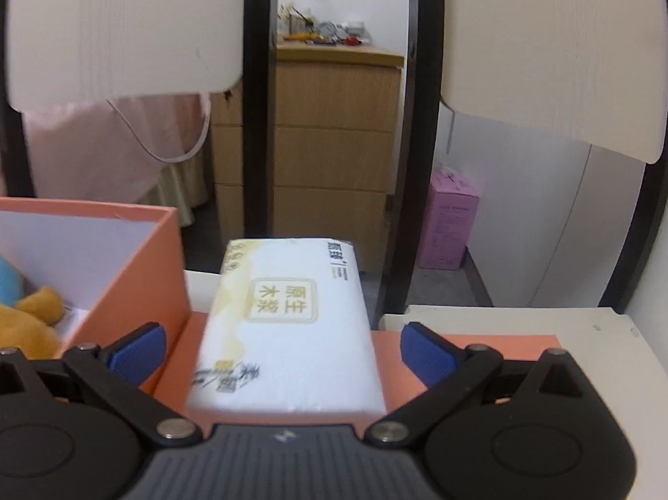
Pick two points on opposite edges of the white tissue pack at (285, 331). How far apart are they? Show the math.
Actual size ≈ 8.2 cm
Endpoints: (205, 331), (370, 331)
Size in pixels = 370 − 205 = 165 px
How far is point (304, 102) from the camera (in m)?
0.715
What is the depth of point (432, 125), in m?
0.254
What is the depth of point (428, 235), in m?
0.966
